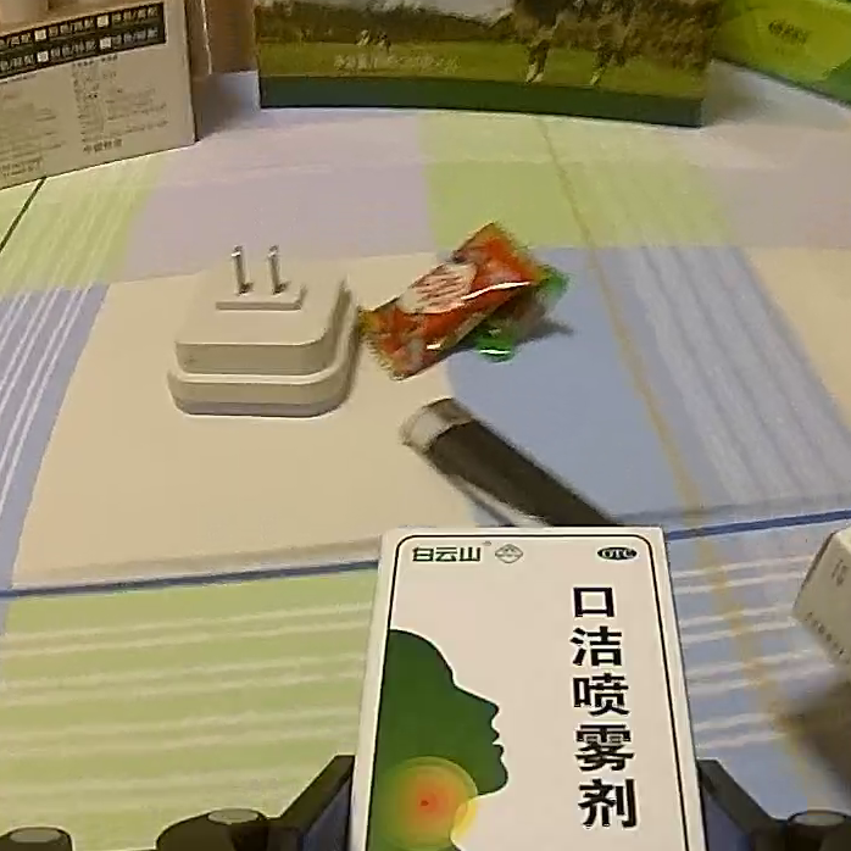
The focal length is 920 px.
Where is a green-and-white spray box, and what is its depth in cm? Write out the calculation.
Location: (529, 758)
Edges: (355, 791), (697, 777)
Apparent size = sqrt((697 - 355)**2 + (791 - 777)**2) = 342 px
Actual size ~ 5.3 cm
Distance = focal length * actual size / apparent size = 920 * 5.3 / 342 = 14.3 cm
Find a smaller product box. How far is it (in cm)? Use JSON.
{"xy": [72, 15], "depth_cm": 36.5}
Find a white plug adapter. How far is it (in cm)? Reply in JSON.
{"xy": [263, 350], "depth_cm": 28.8}
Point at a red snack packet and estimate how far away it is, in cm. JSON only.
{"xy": [450, 301], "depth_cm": 32.1}
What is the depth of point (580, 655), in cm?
15.4
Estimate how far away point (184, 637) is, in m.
0.241
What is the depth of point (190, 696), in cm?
22.8
